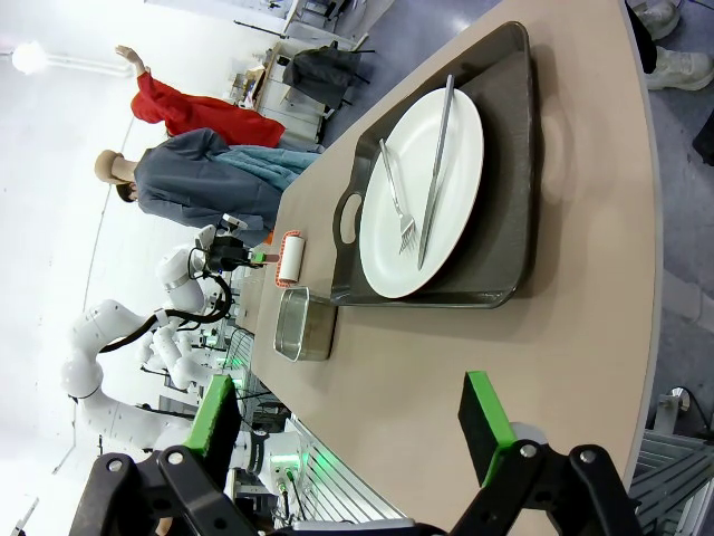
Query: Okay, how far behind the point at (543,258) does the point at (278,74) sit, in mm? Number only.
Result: 3773
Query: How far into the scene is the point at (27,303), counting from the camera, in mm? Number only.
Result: 3610
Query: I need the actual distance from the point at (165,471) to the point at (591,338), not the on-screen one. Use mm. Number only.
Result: 261
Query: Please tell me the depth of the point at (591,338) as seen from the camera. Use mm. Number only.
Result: 243
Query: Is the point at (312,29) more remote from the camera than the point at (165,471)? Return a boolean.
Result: true
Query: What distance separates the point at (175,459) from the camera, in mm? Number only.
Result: 93
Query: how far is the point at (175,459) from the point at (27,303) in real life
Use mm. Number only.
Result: 5212
